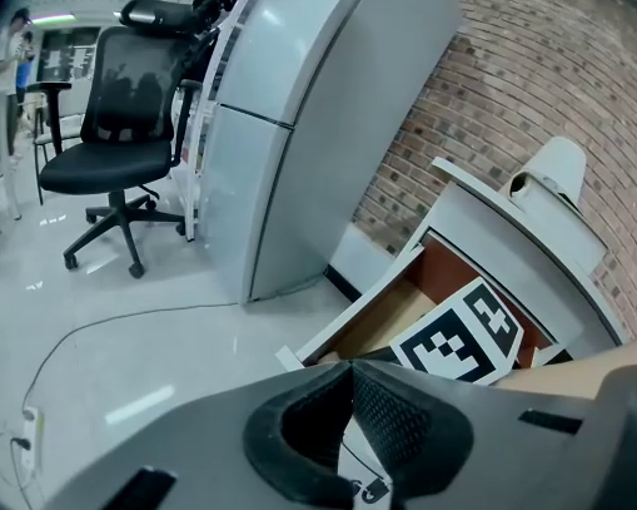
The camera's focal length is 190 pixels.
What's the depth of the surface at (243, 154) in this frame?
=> approximately 50.3 centimetres
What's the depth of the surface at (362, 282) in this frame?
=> approximately 99.7 centimetres
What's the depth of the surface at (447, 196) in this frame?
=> approximately 24.8 centimetres
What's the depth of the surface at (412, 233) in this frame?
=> approximately 80.6 centimetres
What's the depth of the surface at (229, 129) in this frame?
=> approximately 54.1 centimetres
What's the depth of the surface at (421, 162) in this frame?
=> approximately 71.8 centimetres
